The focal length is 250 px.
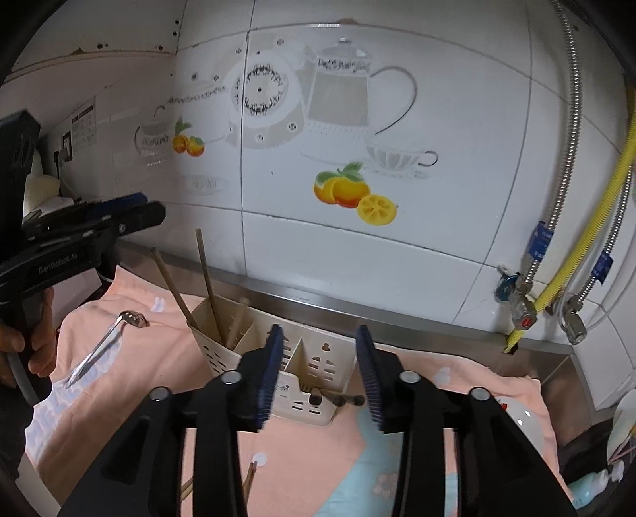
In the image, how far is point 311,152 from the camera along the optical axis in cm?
25.2

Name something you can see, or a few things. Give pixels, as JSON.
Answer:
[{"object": "small white plate", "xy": [521, 413]}, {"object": "metal spoon", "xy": [99, 346]}, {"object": "towel", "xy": [119, 397]}, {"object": "cream slotted utensil holder", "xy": [303, 379]}]

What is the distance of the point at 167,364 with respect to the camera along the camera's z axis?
335 mm

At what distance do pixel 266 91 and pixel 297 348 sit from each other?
303 millimetres

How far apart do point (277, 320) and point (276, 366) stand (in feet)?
0.600

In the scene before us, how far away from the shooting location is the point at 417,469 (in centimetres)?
4.2

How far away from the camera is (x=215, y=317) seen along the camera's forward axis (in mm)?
291

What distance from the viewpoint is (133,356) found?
32.9 cm

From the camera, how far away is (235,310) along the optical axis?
0.966 feet

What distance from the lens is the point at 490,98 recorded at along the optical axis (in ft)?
0.518

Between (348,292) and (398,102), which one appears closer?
(398,102)

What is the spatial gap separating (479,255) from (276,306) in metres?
0.291

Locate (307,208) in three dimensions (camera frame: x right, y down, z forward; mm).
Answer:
(-11, -75, 292)

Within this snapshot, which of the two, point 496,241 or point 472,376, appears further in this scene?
point 472,376

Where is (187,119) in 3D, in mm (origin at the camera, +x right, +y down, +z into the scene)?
(-181, -210, 256)

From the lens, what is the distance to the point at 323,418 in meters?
0.276

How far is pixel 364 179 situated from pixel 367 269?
0.117 m

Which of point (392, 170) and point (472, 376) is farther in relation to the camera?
point (472, 376)
